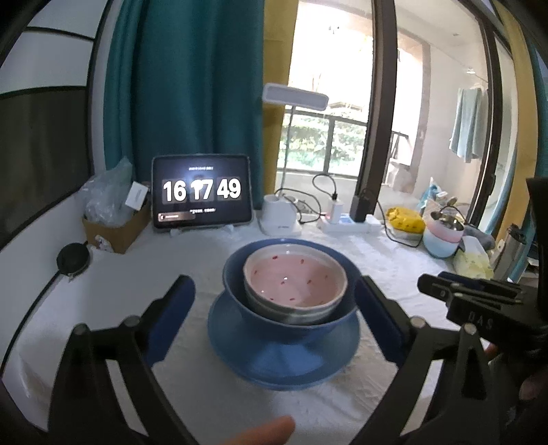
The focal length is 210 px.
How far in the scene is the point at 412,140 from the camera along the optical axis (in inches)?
73.78

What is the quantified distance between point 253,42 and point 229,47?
0.063 meters

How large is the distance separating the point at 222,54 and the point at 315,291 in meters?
0.534

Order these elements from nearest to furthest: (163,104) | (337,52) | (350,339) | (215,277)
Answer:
(350,339), (215,277), (163,104), (337,52)

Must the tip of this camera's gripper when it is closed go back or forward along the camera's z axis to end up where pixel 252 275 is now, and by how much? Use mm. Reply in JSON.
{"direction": "forward", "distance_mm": 111}

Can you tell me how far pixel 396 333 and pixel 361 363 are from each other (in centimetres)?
22.2

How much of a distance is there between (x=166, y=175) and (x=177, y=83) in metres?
0.234

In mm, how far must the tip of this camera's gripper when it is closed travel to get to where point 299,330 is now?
76

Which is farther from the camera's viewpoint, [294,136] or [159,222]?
[294,136]

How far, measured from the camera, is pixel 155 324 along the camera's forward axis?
0.231 feet

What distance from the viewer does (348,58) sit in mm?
1480

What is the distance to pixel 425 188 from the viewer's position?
6.769 feet

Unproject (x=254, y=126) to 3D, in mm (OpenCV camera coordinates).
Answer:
(-42, -227, 468)

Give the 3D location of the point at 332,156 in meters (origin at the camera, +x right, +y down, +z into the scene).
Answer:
(0.639, -0.688, 2.101)

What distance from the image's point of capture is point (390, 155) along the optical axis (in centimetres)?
210.3

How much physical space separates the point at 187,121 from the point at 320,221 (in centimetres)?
44.0

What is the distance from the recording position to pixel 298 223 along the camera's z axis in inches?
21.79

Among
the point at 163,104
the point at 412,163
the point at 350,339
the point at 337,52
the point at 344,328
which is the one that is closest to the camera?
the point at 350,339

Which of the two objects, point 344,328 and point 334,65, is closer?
point 344,328

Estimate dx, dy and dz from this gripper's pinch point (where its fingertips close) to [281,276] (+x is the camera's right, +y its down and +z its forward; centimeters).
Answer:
(1.2, 4.0, 14.5)

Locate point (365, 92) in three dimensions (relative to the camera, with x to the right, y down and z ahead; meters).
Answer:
(0.964, -1.331, 1.726)

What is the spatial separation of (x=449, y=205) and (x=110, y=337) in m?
0.824

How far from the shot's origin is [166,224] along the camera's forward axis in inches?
17.37

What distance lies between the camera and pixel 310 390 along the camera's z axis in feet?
0.608

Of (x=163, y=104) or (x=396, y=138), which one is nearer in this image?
(x=163, y=104)

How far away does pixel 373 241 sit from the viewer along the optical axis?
1.693 feet

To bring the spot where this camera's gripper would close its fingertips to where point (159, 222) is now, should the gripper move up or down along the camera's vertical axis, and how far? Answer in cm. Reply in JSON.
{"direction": "up", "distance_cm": 3.2}
